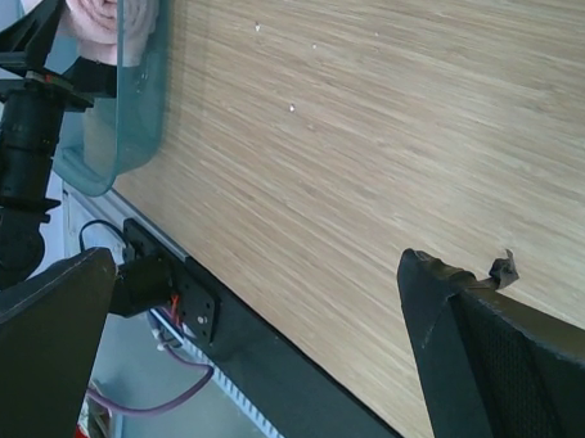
For alignment with the plastic tray located at (127, 130), the direction of travel is left.
Measured along the approach axis, the fingertips are short of the plastic tray located at (127, 130) by 29.5cm.
